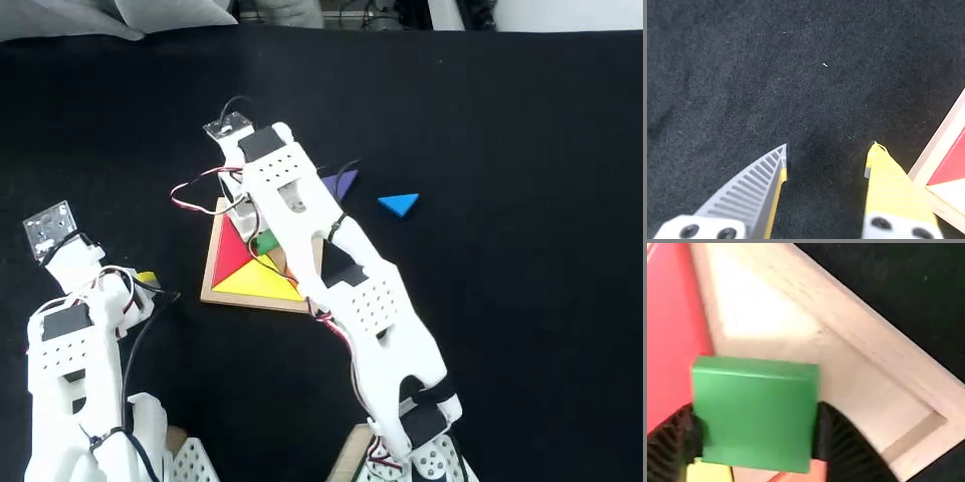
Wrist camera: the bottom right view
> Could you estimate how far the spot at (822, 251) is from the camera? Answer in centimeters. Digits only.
11.4
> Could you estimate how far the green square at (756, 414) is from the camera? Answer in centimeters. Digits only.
12.0
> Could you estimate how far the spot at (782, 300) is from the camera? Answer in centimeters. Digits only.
11.8
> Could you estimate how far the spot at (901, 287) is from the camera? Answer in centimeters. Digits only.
12.1
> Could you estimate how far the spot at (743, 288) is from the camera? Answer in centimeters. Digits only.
11.5
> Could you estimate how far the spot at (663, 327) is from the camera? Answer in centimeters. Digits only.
11.4
